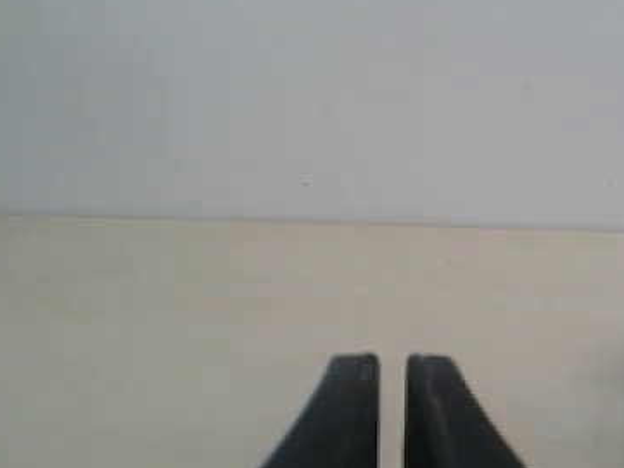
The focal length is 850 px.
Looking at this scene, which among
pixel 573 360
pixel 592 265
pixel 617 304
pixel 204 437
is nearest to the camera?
pixel 204 437

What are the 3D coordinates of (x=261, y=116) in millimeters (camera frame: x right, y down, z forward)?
(-39, -91, 661)

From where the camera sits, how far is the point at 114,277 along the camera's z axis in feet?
2.070

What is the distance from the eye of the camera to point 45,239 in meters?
0.686

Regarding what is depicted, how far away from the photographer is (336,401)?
0.101m

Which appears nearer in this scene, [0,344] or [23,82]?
[0,344]

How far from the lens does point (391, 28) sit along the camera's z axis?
61.4cm

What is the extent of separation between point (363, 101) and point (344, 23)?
6.3 cm

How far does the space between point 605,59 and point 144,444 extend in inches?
16.39

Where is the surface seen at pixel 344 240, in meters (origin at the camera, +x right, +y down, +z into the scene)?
(0.026, 0.006, 0.683)

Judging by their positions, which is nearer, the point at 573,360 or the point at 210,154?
the point at 573,360

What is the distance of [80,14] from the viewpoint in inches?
24.73

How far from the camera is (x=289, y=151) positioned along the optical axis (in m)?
0.675

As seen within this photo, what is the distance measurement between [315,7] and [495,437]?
550mm

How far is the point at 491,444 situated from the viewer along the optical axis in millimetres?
91

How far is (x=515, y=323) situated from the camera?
1.868ft

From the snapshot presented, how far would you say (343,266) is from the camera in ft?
2.112

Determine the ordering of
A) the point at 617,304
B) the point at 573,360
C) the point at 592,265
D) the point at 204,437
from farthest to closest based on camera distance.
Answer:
the point at 592,265 > the point at 617,304 > the point at 573,360 > the point at 204,437

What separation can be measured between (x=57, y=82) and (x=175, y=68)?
0.089 m

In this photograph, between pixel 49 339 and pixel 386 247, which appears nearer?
pixel 49 339

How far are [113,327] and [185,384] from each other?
84mm

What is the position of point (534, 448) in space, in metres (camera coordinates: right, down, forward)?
(0.120, 0.115, 0.457)

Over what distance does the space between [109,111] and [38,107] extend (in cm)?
5.3
